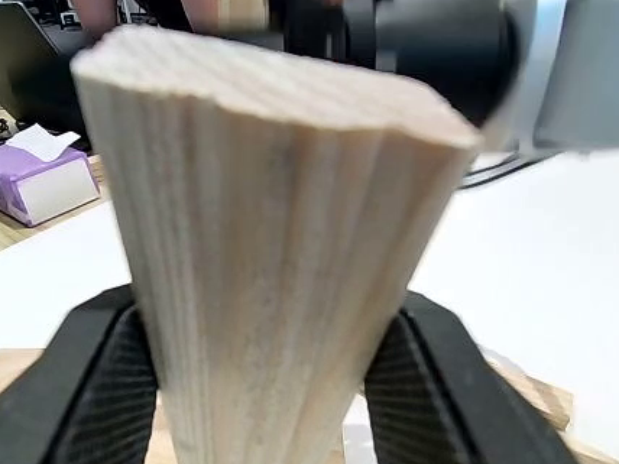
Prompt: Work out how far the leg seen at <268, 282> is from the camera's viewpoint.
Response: The camera is 63 millimeters from the leg seen at <268, 282>.

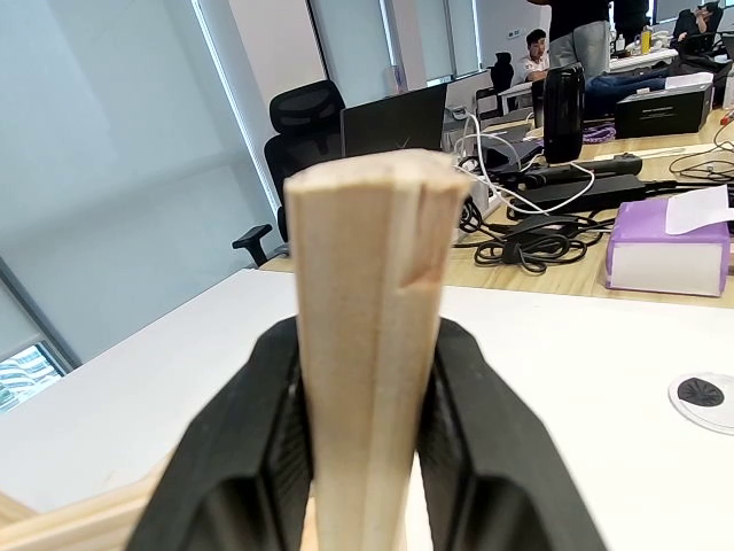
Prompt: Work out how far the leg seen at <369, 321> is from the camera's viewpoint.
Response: The camera is 60 millimeters from the leg seen at <369, 321>.

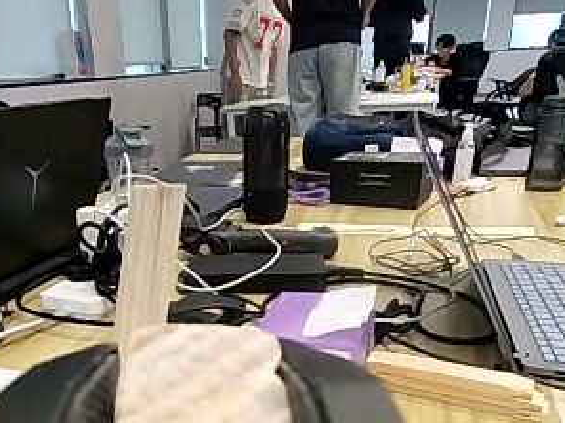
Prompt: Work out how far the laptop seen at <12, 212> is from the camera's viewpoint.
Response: The camera is 721 millimeters from the laptop seen at <12, 212>.

